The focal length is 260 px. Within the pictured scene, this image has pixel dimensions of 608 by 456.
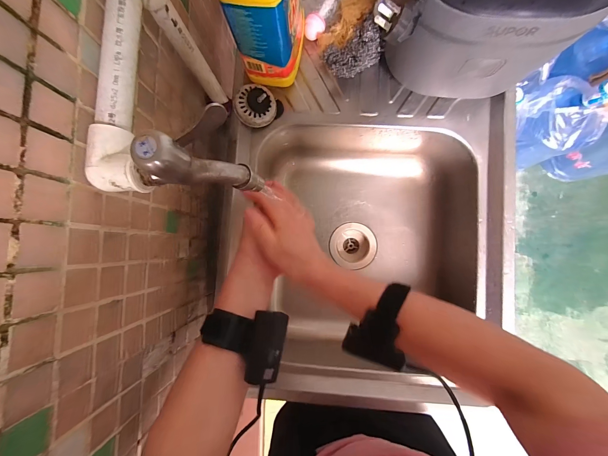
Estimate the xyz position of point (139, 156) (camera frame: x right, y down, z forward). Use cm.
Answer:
(-10.0, -4.3, 15.8)

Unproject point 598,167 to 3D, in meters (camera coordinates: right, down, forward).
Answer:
(1.166, -0.239, 1.028)

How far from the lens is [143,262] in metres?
0.280

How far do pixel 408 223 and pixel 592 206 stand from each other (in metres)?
1.409

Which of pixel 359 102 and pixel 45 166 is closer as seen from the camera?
pixel 45 166

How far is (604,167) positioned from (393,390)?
1279mm

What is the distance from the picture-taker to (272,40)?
36.6 cm

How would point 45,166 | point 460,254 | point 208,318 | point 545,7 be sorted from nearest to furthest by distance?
1. point 45,166
2. point 208,318
3. point 545,7
4. point 460,254

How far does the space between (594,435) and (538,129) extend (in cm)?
101.0

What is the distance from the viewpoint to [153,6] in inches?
10.03

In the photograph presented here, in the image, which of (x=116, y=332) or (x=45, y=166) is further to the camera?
(x=116, y=332)

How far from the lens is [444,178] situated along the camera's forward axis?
0.565 meters

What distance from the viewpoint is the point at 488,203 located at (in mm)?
452

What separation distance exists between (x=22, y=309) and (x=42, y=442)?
0.312 ft

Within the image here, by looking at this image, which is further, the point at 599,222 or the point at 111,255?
the point at 599,222

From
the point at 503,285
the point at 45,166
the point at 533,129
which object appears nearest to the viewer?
the point at 45,166

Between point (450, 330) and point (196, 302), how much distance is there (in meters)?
0.341

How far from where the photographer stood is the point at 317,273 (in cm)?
29.6

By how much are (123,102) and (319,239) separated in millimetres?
459

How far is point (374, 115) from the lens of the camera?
474 mm

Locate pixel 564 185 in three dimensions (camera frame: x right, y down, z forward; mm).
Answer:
(1165, -191, 1160)

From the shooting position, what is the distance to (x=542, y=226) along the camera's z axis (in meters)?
1.197

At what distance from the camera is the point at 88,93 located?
0.214 m
